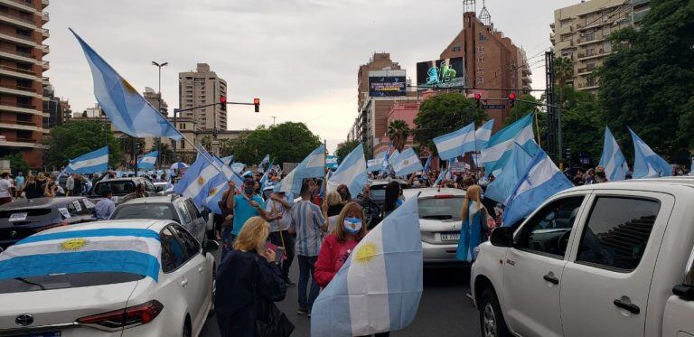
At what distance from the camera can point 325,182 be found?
9.49 m

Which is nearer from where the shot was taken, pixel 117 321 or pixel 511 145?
pixel 117 321

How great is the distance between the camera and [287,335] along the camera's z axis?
404cm

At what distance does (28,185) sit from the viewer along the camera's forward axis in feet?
58.6

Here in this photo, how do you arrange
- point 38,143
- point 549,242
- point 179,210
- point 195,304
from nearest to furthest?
point 549,242, point 195,304, point 179,210, point 38,143

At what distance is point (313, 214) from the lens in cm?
750

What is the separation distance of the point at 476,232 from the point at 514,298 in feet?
10.6

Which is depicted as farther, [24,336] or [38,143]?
[38,143]

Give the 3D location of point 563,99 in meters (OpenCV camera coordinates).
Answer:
(25.65, -8.14, 66.88)

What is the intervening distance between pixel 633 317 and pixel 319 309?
6.06 feet

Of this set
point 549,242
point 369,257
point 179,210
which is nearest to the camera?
point 369,257

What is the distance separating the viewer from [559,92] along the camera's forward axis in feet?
212

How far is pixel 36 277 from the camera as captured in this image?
4.24m

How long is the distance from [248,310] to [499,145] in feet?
44.2

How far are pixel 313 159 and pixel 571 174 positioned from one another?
2106 centimetres

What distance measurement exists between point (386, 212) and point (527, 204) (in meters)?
1.98

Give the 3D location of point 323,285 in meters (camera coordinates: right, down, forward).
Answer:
(-0.19, 0.98, 4.75)

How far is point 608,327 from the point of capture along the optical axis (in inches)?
135

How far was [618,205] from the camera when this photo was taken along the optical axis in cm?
369

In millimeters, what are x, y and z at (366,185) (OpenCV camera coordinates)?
(423, 373, 12273)

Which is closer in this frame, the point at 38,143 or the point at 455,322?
the point at 455,322

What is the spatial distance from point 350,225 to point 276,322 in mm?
1262

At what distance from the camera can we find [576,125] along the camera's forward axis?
5422 centimetres
